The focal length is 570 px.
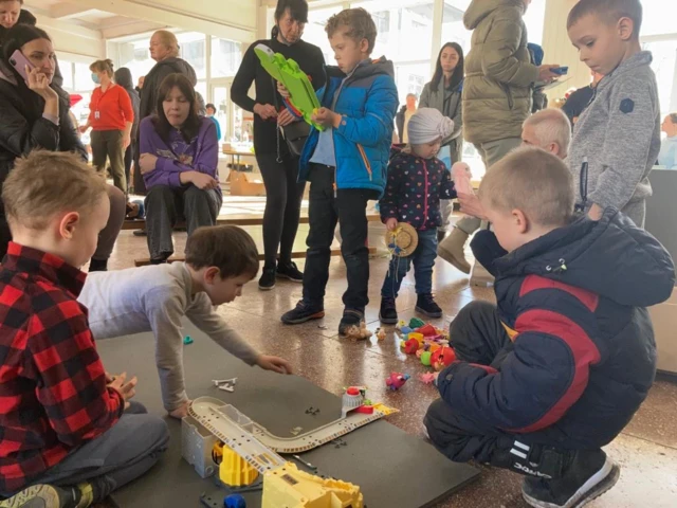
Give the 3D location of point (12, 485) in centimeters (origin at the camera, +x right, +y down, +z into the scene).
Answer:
(-66, 47, 114)

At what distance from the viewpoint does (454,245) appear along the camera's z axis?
11.9 ft

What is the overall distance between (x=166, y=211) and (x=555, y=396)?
7.15 ft

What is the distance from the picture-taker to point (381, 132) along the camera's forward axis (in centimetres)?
239

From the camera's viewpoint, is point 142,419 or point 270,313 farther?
point 270,313

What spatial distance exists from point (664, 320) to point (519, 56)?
1734 millimetres

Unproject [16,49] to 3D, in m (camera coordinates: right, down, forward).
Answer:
(-1.40, -0.89, 2.46)

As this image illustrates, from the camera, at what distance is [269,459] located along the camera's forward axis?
1.21 meters

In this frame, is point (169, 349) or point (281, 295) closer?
point (169, 349)

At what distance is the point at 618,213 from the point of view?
128cm

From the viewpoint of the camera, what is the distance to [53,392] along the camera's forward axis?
1.09 m

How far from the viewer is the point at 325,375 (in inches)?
80.7

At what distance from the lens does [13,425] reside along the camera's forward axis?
3.63 feet

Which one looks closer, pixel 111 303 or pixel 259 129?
pixel 111 303

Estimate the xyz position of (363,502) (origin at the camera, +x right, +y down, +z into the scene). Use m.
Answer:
(0.06, 0.57, 1.30)

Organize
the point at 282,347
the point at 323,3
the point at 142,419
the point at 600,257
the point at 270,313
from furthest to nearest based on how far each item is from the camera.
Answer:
the point at 323,3, the point at 270,313, the point at 282,347, the point at 142,419, the point at 600,257

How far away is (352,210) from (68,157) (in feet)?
4.49

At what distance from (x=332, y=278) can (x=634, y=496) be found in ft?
7.93

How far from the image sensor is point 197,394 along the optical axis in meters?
1.81

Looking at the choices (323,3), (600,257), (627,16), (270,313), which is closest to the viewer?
(600,257)

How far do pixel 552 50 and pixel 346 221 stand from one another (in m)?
6.31

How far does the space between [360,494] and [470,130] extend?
260 centimetres

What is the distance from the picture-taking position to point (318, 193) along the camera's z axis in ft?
8.46
